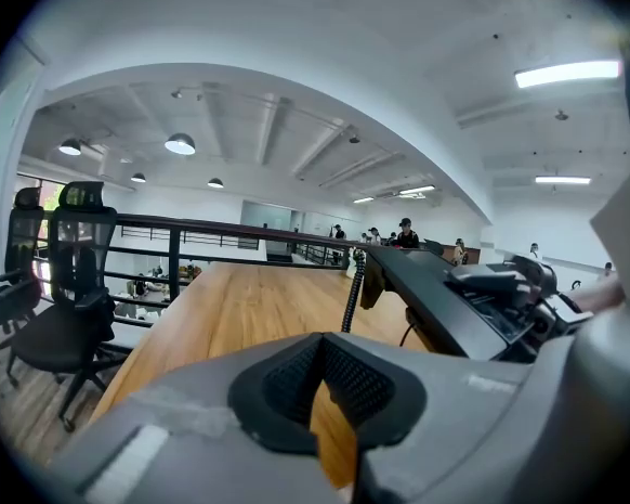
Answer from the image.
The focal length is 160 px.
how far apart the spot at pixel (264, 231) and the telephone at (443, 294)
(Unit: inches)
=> 41.0
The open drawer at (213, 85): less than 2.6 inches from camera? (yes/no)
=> No open drawer visible
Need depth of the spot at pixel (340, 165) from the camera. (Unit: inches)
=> 182.6
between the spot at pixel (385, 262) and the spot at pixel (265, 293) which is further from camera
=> spot at pixel (265, 293)
